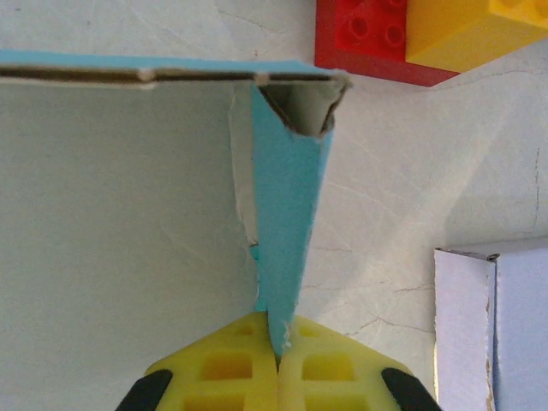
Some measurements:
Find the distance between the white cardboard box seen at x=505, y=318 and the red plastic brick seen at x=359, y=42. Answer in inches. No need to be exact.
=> ~5 inches
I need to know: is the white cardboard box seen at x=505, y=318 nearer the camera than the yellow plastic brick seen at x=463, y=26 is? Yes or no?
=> no
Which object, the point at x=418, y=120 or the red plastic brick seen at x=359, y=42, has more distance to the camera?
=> The point at x=418, y=120 lies farther out.
